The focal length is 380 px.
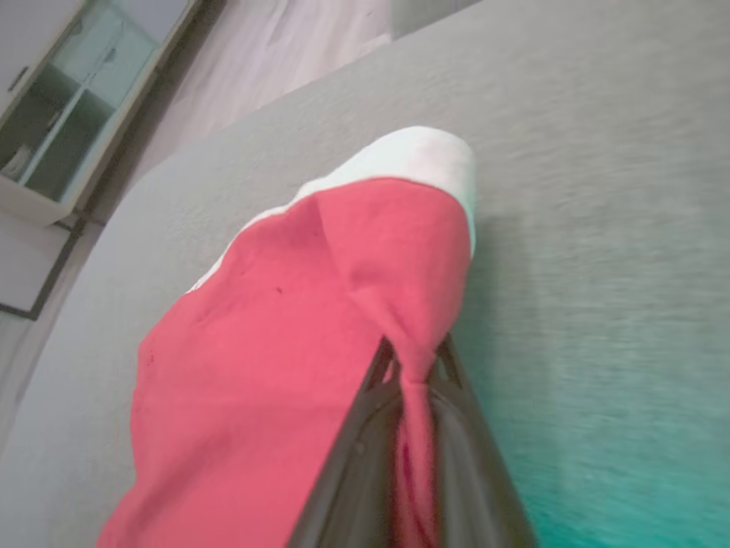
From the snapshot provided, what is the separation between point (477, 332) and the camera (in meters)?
0.126

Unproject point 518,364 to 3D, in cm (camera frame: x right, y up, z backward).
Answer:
(4.9, -2.8, -11.2)

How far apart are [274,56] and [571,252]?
5.576 ft

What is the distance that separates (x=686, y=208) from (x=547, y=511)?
0.317 ft

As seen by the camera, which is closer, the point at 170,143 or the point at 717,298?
the point at 717,298

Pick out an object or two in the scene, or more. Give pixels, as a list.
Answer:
- red cloth [289,343]

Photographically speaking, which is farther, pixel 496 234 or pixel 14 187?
pixel 14 187

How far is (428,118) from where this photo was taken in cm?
19.4

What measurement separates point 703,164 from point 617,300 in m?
0.050

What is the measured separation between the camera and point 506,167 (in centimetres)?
14.8

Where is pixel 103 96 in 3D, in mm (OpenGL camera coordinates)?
(-1205, 818, -1907)

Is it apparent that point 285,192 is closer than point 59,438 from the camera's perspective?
Yes

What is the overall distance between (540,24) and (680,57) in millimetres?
76

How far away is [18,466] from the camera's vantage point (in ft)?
1.225

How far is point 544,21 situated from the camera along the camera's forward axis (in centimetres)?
17.9

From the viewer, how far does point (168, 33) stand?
2.166 m

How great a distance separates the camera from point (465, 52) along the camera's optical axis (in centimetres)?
20.7

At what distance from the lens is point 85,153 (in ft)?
6.169
